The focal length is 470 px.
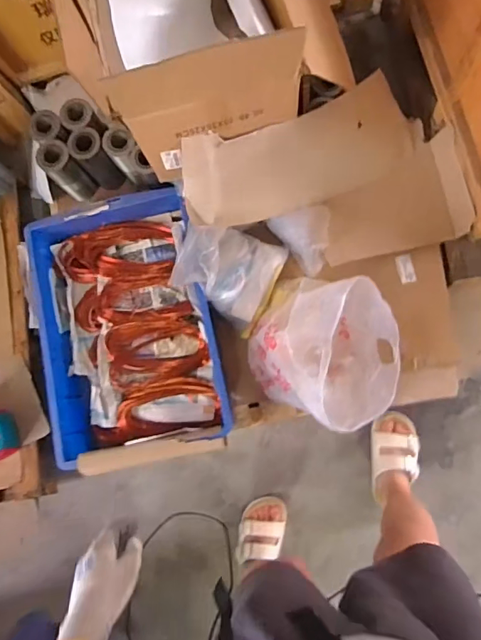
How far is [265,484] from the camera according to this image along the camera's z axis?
140.8cm

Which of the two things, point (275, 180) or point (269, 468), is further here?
point (269, 468)

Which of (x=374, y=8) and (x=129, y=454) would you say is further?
(x=374, y=8)

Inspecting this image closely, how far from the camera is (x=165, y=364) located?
4.145ft

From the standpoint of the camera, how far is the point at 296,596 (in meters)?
0.581

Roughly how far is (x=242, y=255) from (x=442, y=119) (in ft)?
2.171

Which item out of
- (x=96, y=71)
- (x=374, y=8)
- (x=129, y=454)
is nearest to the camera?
(x=96, y=71)

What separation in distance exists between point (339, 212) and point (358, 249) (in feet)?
0.384

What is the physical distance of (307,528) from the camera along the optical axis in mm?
1336

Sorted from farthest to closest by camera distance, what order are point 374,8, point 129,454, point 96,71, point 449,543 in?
point 374,8 → point 449,543 → point 129,454 → point 96,71

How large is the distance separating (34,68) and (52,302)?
31.67 inches

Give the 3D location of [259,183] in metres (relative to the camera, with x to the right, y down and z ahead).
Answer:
(0.048, -0.347, 1.192)

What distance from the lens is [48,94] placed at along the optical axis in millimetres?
1599

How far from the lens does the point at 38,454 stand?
1317 mm

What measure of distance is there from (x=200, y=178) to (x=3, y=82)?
81.7 centimetres

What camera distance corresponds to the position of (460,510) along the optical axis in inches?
54.63

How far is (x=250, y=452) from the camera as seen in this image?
1.420 meters

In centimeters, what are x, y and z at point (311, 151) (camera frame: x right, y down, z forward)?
(17.8, -42.6, 118.4)

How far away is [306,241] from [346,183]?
0.206 meters

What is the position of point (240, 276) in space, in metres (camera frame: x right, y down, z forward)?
(0.001, -0.111, 1.188)

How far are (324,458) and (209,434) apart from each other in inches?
16.45

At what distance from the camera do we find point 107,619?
0.514 metres

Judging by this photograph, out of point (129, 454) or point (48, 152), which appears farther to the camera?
point (48, 152)
